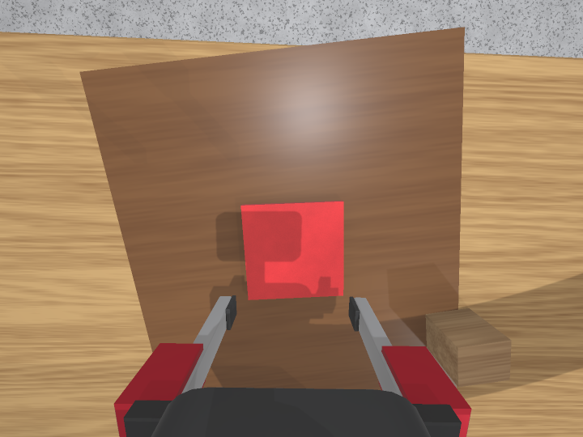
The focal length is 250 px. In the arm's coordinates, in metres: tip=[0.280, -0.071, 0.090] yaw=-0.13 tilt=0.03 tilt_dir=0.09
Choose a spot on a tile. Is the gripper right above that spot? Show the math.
Tile: pixel (294, 249)
Where the gripper would land: (290, 259)
Offset right in the picture ~ 0.003 m
Offset up in the picture ~ 0.008 m
Picture right, in the arm's axes = (cos(yaw), sin(yaw)) = (cos(-0.13), sin(-0.13)) = (0.992, -0.130)
Picture up, in the arm's axes = (-sin(yaw), cos(yaw)) = (0.130, 0.992)
Move = offset right * picture right + offset up * picture up = 0.003 * (0.992, -0.130) + 0.008 * (0.130, 0.992) = (0.004, 0.008) m
New position = tip + move = (0.280, -0.071) + (0.004, 0.008) = (0.284, -0.063) m
Distance to move = sqrt(0.004**2 + 0.008**2) = 0.009 m
Lined up (within 0.02 m)? 0.009 < 0.02, so yes
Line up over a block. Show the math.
Block: pixel (468, 347)
Where the gripper would land: (290, 259)
Offset right in the picture ~ 0.137 m
Offset up in the picture ~ -0.057 m
Picture right, in the arm's axes = (cos(yaw), sin(yaw)) = (cos(-0.13), sin(-0.13)) = (0.992, -0.130)
Picture up, in the arm's axes = (-sin(yaw), cos(yaw)) = (0.130, 0.992)
Move = offset right * picture right + offset up * picture up = 0.137 * (0.992, -0.130) + (-0.057) * (0.130, 0.992) = (0.128, -0.074) m
New position = tip + move = (0.280, -0.071) + (0.128, -0.074) = (0.408, -0.145) m
Distance to move = sqrt(0.128**2 + (-0.074)**2) = 0.148 m
Lined up to begin with (within 0.02 m)? 0.148 >= 0.02, so no
